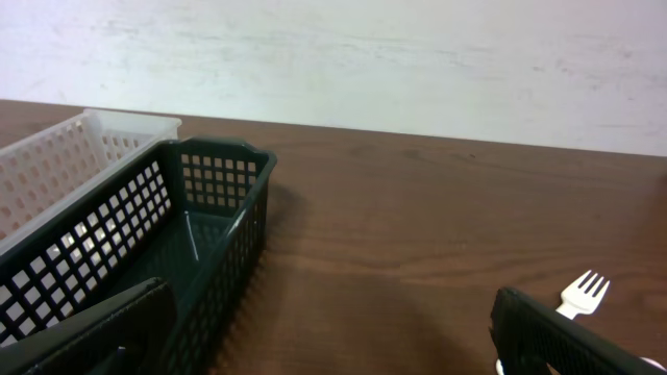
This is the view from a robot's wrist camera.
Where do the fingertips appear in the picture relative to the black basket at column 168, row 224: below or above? below
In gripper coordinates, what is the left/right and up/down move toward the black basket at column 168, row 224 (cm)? left by 17.8 cm / down by 11.9 cm
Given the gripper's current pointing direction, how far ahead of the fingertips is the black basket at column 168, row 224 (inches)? 9.6 in
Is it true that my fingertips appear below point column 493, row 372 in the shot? no
